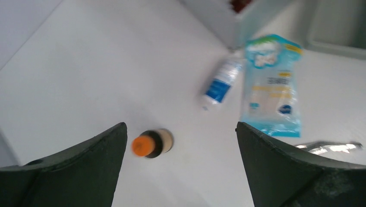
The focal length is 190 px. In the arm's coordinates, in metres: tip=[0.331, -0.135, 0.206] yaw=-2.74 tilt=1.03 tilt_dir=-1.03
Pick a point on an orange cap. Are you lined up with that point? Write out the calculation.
Orange cap: at (143, 146)
Spot straight below the gripper: (208, 128)
Offset right in the picture ≈ -0.081 m
Offset up in the picture ≈ -0.024 m
Picture right, in the arm's axes = (cos(yaw), sin(yaw)) = (cos(-2.74), sin(-2.74)) = (-0.920, -0.391)
Picture up, in the arm's axes = (-sin(yaw), cos(yaw)) = (0.391, -0.920)
Move = offset right × picture right + offset up × picture up = -0.081 × (-0.920, -0.391) + (-0.024) × (0.391, -0.920) = (0.065, 0.054) m
Target = tip + move = (0.331, -0.135) + (0.065, 0.054) = (0.396, -0.081) m
Distance to move = √(0.065² + 0.054²) = 0.085 m
Lined up (within 0.02 m)? 0.085 ≥ 0.02, so no
